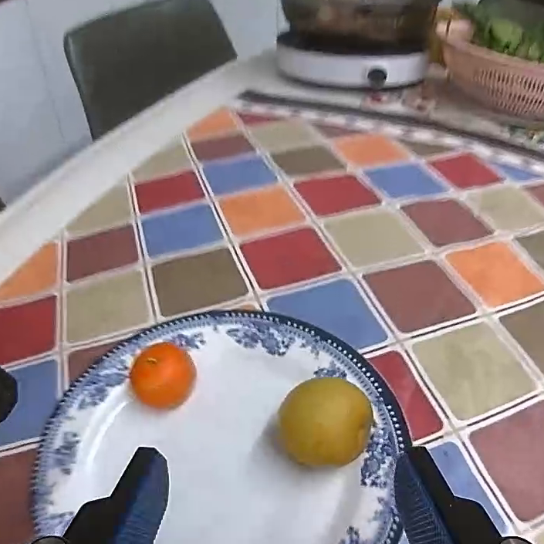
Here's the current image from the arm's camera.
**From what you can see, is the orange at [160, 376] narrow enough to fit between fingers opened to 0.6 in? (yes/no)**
No.

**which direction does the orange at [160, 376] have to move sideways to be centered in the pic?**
Right.

